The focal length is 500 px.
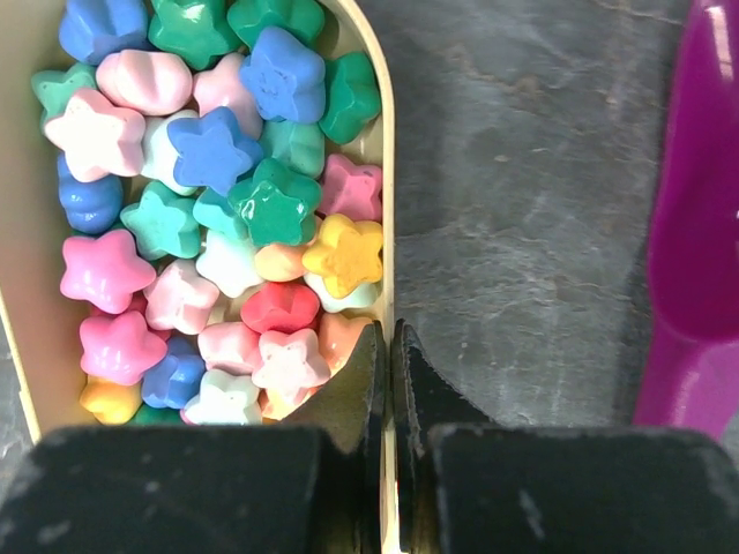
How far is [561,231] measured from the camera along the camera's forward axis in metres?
0.165

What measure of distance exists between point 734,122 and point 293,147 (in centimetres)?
12.9

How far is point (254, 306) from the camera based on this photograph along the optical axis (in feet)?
0.495

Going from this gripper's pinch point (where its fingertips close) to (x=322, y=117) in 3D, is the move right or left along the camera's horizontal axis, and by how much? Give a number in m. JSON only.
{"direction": "left", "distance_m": 0.019}

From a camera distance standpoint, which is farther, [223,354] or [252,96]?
[223,354]

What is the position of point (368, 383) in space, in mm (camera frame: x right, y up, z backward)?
(0, -21, -97)

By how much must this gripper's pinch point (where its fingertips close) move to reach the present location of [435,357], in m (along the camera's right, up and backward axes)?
(0.018, -0.012, -0.032)

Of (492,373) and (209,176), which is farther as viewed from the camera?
(492,373)

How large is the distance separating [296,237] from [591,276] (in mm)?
105

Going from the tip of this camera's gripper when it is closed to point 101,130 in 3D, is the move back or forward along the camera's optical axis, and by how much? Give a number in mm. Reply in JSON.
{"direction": "back", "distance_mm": 22}

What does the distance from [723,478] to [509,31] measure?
14.5 centimetres

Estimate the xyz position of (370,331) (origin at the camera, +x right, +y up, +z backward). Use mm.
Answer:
(0, -14, -132)

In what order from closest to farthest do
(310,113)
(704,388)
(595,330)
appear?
(310,113)
(704,388)
(595,330)

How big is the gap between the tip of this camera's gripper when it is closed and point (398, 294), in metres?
0.027

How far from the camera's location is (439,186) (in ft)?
0.529

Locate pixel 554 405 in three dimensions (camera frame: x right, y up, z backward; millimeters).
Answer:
(71, -49, -187)

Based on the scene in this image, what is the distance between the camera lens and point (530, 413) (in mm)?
188

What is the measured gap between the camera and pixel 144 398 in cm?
16.1

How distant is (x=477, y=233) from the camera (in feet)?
0.545

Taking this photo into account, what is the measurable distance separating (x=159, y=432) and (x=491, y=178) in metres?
0.143

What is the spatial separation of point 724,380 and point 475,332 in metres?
0.078

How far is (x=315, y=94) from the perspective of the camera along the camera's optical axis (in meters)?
0.124

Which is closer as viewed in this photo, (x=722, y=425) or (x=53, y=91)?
(x=53, y=91)

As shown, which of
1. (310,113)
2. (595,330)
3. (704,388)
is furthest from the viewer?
(595,330)

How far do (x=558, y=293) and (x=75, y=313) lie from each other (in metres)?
0.155

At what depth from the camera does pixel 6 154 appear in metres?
0.129

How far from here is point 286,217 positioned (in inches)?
4.96
